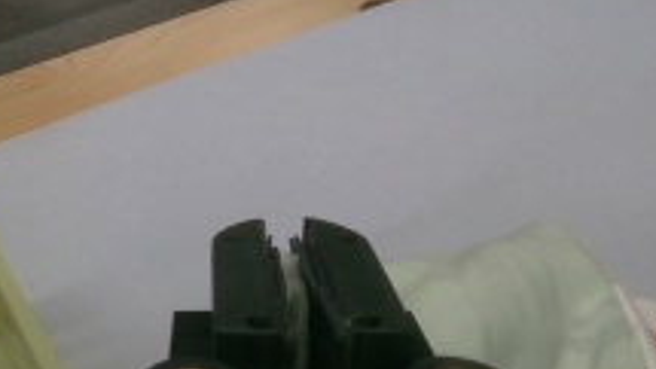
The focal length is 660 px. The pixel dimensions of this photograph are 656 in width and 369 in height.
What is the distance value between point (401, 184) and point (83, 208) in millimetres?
169

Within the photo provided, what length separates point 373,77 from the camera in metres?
0.439

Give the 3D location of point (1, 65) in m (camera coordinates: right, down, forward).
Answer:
(-0.731, -0.271, 1.411)

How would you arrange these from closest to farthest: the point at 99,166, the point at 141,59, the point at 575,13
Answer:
the point at 99,166 → the point at 141,59 → the point at 575,13

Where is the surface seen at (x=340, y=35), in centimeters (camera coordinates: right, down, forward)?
(0.6, -10.2, 47.2)

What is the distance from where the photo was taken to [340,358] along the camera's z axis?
3.15 inches

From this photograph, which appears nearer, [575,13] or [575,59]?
[575,59]

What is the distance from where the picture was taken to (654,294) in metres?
0.329

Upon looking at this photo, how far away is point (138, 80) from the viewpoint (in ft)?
1.470

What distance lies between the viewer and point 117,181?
0.347 meters

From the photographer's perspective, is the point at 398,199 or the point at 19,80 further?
the point at 19,80

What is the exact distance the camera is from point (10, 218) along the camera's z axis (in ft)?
1.049

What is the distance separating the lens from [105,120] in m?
0.383

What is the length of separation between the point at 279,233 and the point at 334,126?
0.302 ft

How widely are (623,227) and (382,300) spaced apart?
12.05 inches

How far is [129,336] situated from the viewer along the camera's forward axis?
0.911 feet

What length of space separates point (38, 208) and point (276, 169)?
5.08 inches

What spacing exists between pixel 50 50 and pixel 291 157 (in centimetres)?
129.4

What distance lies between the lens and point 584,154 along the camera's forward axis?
0.401 meters

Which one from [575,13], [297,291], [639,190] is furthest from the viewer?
[575,13]

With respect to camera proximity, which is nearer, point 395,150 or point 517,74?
point 395,150

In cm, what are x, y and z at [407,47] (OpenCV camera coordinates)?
(5.0, -9.1, 46.8)

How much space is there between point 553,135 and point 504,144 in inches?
1.24
